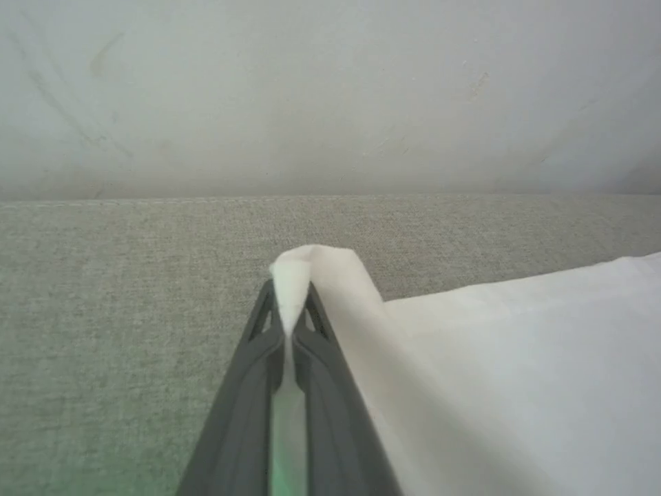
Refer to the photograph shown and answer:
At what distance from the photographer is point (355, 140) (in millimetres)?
257

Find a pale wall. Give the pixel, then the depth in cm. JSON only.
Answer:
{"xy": [302, 90], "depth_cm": 21.1}

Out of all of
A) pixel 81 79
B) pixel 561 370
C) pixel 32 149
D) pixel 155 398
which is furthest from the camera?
pixel 32 149

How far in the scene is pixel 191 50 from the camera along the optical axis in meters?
0.18

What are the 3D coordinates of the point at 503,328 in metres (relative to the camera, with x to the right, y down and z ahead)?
(0.076, 0.036, 0.156)

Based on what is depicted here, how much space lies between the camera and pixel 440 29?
0.618ft

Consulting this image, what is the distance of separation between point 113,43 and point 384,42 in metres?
0.15

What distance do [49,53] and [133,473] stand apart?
0.682 feet

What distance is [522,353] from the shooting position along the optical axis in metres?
0.15

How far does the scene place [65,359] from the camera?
0.10 metres

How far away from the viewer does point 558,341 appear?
0.518 feet

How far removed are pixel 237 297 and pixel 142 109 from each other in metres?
0.16

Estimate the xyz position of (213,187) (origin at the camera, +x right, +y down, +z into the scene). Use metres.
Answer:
(-0.100, -0.051, 0.279)

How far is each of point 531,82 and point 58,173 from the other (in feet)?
1.14

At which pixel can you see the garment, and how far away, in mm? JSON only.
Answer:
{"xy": [550, 359], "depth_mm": 151}

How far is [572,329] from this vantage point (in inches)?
6.43

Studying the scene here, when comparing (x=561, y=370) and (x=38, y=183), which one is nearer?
(x=561, y=370)

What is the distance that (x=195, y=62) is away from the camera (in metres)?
0.18
